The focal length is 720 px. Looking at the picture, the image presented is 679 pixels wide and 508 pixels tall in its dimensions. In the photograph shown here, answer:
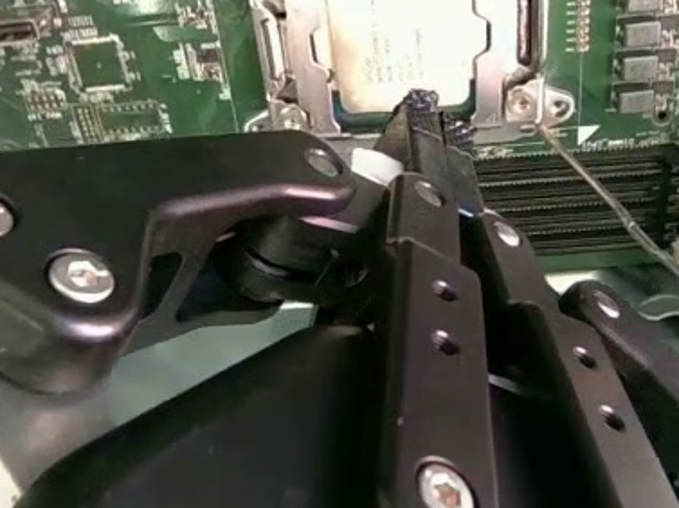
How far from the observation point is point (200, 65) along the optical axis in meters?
0.215

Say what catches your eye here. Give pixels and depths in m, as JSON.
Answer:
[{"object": "retention lever", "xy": [606, 190], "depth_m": 0.227}, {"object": "socket", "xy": [398, 9], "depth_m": 0.193}]

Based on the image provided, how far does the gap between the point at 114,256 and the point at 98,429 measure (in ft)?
0.058

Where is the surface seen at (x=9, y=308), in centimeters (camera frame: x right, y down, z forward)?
(-3.1, 0.5, 6.8)

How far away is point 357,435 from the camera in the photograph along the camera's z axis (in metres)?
0.074

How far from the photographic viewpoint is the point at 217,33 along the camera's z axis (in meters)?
0.208

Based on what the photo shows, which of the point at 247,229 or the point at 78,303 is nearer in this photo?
the point at 78,303

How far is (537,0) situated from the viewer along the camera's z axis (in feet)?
0.627

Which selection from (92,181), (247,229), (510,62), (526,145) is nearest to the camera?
(92,181)

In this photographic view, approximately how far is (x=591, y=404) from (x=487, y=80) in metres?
0.139

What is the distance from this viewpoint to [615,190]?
22.8 cm

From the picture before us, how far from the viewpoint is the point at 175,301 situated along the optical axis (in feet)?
0.325

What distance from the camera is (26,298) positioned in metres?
0.069

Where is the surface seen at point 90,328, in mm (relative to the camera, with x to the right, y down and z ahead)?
(-24, 7, 70)

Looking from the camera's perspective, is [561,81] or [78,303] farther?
[561,81]

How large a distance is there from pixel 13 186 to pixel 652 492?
0.248 ft

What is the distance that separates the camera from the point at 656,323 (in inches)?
8.97

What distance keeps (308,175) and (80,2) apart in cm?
13.5
